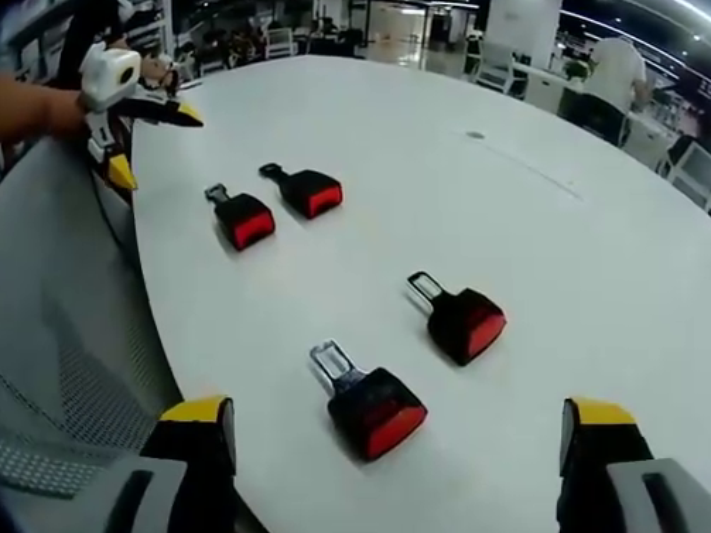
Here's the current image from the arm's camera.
Input: Estimate the camera's range to the point at (574, 369). [cm]
Output: Its depth is about 20.5 cm.
Input: Report the point-to-point distance between the point at (529, 53) and the point at (297, 501). [cm]
Output: ~425.6 cm
Input: What's the length of the vector from the point at (142, 272) to the point at (156, 337)? [cm]
Output: Estimated: 9.9 cm.
Input: What margin of depth does the point at (156, 337) have over the point at (297, 501)? [cm]
Output: 9.2 cm more distance.
